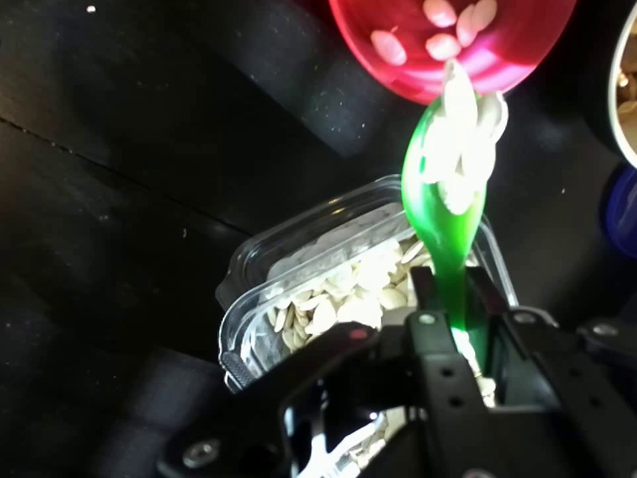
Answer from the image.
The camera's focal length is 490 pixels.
Of the point at (465, 432) and the green spoon near (442, 229), the shallower in depth is the point at (465, 432).
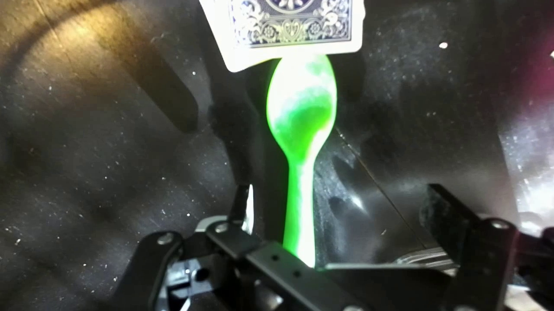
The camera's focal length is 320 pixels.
Of the green spoon near (301, 156) and the point at (480, 279), the shallower in depth is the point at (480, 279).
